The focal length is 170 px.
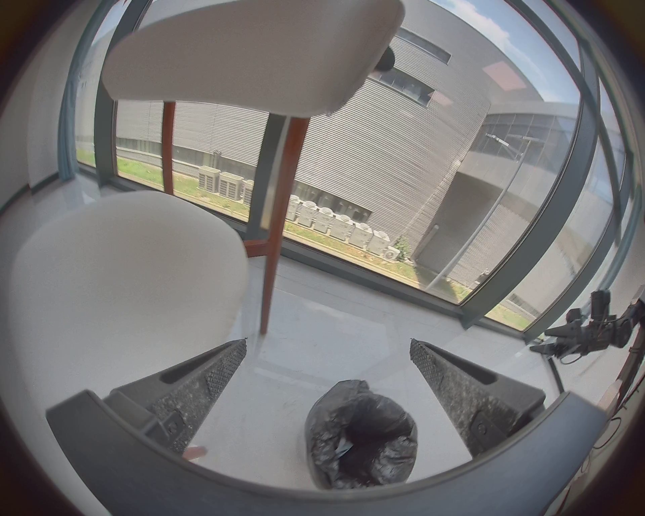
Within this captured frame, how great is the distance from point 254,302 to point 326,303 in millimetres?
309

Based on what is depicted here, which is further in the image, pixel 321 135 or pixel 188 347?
pixel 321 135

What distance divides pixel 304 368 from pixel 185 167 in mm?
1149

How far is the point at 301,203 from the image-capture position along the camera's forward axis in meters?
0.818

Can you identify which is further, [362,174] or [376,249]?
[376,249]

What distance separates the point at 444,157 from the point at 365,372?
94.3cm

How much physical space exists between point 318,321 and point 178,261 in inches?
23.36

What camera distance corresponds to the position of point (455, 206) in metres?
0.714

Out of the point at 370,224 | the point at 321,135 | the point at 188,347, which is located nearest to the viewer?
the point at 188,347

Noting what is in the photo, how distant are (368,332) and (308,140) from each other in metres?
0.866

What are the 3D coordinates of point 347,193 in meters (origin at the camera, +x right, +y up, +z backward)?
(0.113, 0.297, -0.763)

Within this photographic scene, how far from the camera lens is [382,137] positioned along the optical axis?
1.987 feet

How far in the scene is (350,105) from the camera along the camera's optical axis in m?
0.551

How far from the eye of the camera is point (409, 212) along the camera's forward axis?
773 mm

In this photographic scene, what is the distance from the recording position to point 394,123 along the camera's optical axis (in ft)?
1.851

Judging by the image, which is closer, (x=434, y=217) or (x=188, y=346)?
(x=188, y=346)

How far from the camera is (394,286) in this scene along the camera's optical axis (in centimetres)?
96.7

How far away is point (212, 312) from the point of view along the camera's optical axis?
0.495ft

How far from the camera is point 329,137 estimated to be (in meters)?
0.634

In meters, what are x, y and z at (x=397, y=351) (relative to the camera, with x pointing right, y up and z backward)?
(0.329, -0.414, -0.684)

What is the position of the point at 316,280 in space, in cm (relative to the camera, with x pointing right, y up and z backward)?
(-3.0, -10.6, -85.4)

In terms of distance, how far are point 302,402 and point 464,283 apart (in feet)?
3.843

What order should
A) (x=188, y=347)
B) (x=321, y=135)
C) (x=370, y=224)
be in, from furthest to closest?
(x=370, y=224) > (x=321, y=135) > (x=188, y=347)
